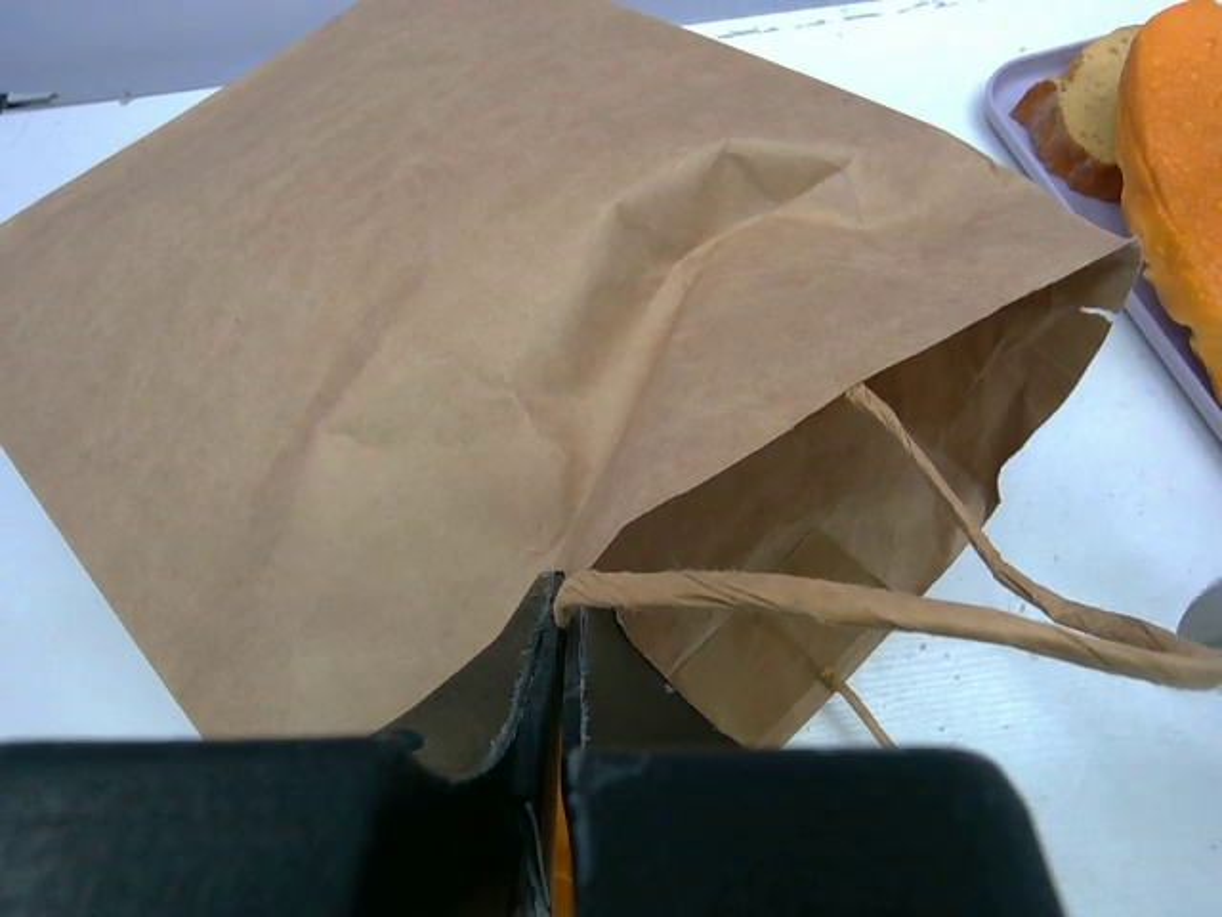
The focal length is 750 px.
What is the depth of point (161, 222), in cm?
26.1
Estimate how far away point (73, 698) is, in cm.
31.0
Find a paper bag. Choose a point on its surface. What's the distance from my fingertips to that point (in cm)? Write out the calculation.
Where the fingertips would meet: at (582, 587), depth ≈ 14.8 cm
Paper bag: at (421, 346), depth ≈ 22.3 cm
Forward = object depth − fingertip depth = 22.3 − 14.8 = 7.5 cm
Right of the fingertips ≈ -5.2 cm
Down from the fingertips ≈ -6.0 cm
Straight-line distance = √(forward² + right² + down²) = √(7.5² + (-5.2)² + (-6.0)²) = 10.9 cm
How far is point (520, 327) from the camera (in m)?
0.22
